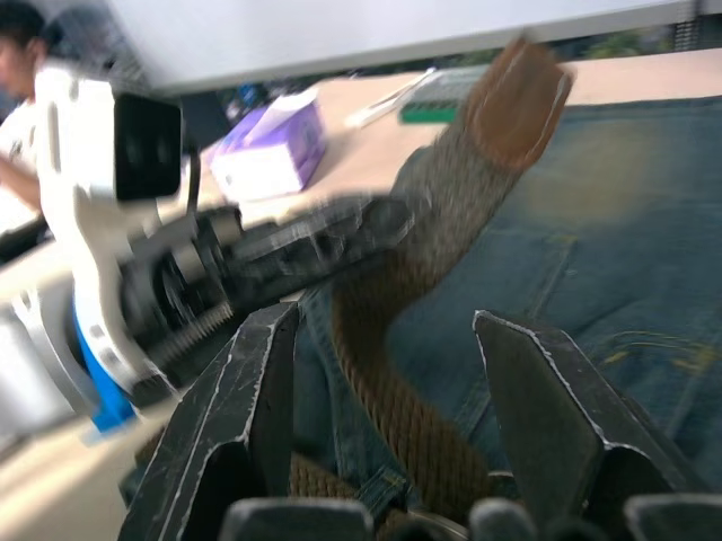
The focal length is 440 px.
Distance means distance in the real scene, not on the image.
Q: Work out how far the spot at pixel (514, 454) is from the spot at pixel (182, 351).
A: 116 mm
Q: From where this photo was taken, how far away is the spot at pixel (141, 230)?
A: 163 mm
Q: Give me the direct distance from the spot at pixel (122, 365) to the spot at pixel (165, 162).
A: 72 mm
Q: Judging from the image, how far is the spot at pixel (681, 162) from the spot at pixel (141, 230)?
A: 340 mm
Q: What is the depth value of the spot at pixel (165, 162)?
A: 158 mm
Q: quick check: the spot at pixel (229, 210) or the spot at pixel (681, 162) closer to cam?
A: The spot at pixel (229, 210)
